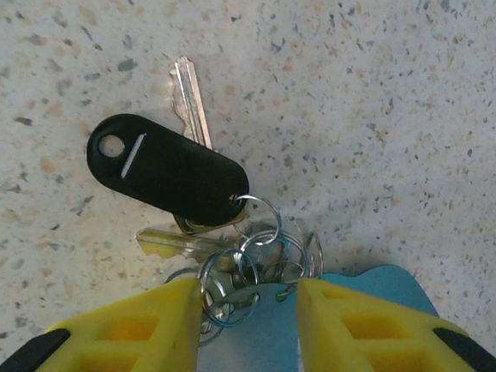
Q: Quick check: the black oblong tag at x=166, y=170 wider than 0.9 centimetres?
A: Yep.
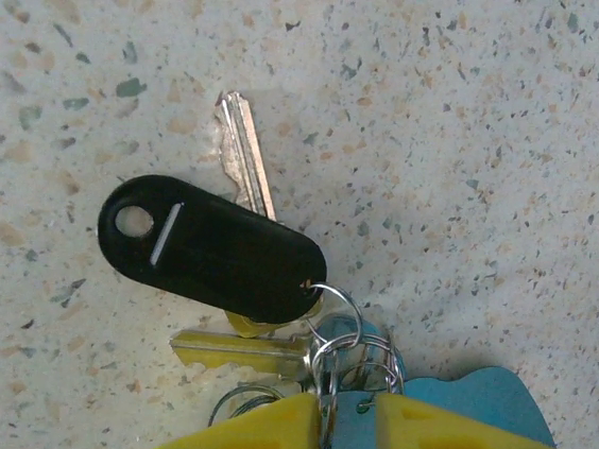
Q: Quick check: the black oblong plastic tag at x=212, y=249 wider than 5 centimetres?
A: Nope.
